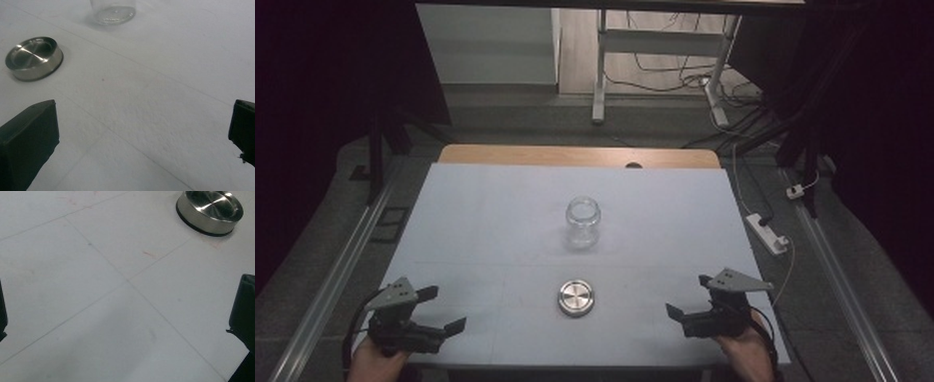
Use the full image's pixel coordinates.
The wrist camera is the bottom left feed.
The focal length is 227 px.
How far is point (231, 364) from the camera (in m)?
0.173
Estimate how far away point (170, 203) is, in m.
0.269
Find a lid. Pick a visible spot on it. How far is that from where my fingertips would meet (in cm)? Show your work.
Where the fingertips would meet: at (113, 291), depth ≈ 10.8 cm
Lid: at (210, 208), depth ≈ 25.1 cm
Ahead = object depth − fingertip depth = 25.1 − 10.8 = 14.3 cm
Right of the fingertips ≈ 11.5 cm
Down from the fingertips ≈ -10.0 cm
Total distance = √(ahead² + right² + down²) = √(14.3² + 11.5² + (-10.0)²) = 20.9 cm
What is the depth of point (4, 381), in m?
0.136
